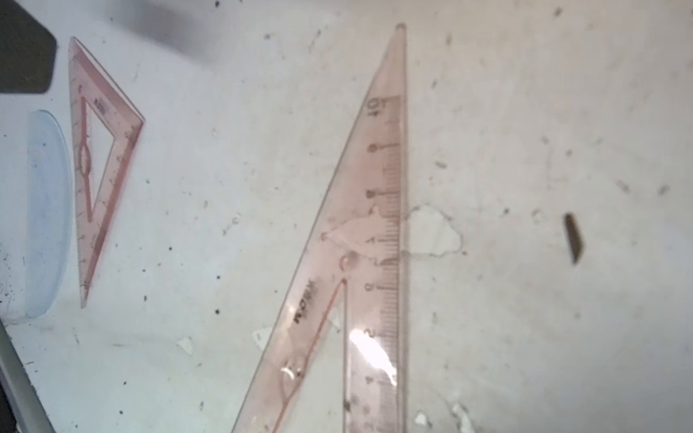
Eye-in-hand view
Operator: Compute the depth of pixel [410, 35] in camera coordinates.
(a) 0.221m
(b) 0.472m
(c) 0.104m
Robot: c
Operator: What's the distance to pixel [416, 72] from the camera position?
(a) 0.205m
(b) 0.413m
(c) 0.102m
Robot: c
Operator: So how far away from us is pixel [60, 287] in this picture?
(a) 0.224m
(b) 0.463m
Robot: a
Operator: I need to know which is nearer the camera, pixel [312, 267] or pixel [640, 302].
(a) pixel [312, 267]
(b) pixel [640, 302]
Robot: b
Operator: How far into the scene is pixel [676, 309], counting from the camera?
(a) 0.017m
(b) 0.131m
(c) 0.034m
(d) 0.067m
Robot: d
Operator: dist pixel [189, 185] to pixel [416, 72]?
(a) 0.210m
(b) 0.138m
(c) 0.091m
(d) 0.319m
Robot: c
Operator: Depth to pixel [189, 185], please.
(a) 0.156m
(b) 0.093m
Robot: a
